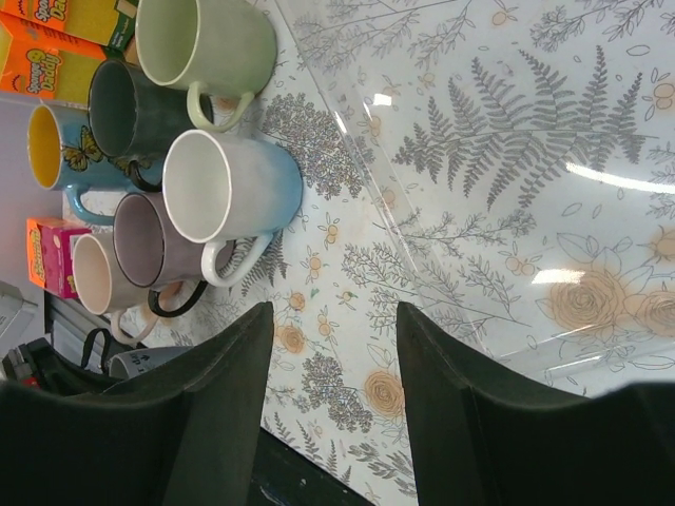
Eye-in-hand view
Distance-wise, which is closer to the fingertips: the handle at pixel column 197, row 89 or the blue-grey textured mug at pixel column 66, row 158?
The handle
